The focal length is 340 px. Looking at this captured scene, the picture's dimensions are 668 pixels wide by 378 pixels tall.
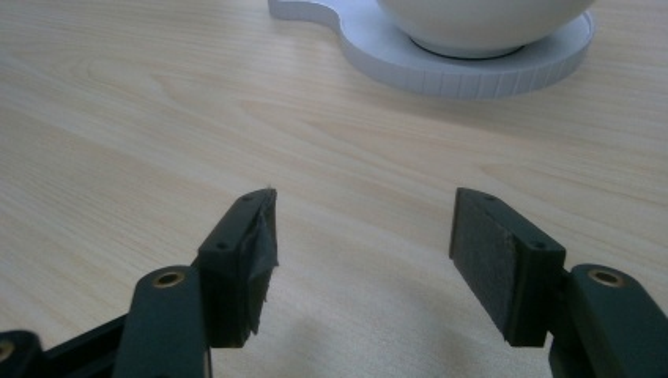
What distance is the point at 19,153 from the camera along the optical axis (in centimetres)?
20.9

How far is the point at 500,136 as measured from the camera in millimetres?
179

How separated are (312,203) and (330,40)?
0.162 metres

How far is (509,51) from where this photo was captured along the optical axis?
0.657ft

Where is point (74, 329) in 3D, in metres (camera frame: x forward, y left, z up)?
(0.131, 0.100, -0.055)

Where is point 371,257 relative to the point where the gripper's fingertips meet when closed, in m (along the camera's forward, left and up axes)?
(0.028, -0.007, -0.022)

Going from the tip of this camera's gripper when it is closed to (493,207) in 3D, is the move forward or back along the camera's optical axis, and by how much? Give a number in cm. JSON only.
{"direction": "back", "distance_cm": 2.7}

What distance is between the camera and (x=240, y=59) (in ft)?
0.857

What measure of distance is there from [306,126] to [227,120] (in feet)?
0.167

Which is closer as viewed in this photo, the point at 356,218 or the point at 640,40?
the point at 356,218

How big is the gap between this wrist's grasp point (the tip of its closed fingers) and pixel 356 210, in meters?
0.045

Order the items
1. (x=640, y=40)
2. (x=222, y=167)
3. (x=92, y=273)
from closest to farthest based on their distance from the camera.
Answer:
1. (x=92, y=273)
2. (x=222, y=167)
3. (x=640, y=40)

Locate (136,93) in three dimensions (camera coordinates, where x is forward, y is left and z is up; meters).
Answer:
(0.242, 0.140, 0.068)

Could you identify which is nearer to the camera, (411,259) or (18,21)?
(411,259)

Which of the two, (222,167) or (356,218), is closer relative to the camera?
(356,218)

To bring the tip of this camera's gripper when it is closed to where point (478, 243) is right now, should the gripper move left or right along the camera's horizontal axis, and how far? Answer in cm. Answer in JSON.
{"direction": "right", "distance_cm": 2.8}

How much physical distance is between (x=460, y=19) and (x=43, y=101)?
287 mm

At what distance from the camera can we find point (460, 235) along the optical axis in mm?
97

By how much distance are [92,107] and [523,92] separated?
11.08 inches

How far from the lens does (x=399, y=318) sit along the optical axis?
12.3cm

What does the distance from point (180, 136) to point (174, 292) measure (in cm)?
16.6

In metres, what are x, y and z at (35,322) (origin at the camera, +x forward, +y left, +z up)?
(0.135, 0.118, -0.053)

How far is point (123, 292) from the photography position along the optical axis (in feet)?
0.460

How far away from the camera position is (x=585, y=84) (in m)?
0.201

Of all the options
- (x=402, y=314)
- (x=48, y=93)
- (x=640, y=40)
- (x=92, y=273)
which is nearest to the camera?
(x=402, y=314)

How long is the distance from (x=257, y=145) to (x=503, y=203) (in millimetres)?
139

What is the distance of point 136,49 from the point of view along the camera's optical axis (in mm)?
289
